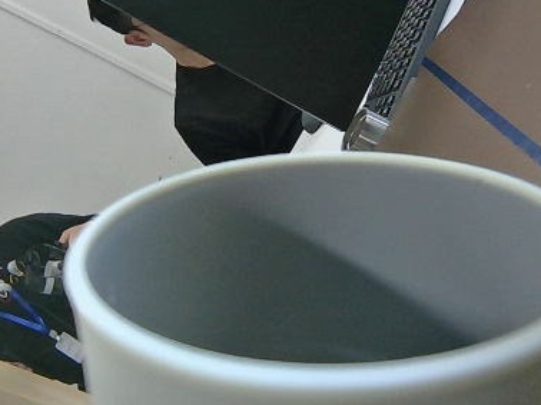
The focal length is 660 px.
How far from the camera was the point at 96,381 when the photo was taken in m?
0.10

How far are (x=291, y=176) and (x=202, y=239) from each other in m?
0.02

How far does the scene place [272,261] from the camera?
149 millimetres

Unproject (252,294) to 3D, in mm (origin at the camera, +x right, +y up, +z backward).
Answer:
(-4, -20, -149)

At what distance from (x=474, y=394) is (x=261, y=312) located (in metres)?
0.07

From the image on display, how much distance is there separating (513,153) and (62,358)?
1.69m

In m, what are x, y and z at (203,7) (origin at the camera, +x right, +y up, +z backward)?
(-0.070, 0.204, -0.681)

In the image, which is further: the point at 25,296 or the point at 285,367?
the point at 25,296

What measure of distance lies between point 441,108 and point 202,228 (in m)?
0.51

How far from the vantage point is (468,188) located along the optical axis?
138 millimetres

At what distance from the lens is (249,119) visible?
1584 mm

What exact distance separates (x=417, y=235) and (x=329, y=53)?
0.60 metres

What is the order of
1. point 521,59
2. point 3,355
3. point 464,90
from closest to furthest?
point 521,59
point 464,90
point 3,355

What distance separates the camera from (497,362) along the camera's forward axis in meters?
0.09

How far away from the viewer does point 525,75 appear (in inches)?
19.74

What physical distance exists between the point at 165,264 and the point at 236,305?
0.85 inches

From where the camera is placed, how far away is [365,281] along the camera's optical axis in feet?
0.50

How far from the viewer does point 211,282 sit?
0.14 m

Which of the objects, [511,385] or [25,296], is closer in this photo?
[511,385]

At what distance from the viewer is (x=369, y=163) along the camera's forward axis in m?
0.14

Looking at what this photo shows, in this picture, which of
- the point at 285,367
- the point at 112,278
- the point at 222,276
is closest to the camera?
the point at 285,367

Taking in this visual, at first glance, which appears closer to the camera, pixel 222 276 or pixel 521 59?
pixel 222 276

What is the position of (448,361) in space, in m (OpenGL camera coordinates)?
(0.022, -0.019, -0.083)
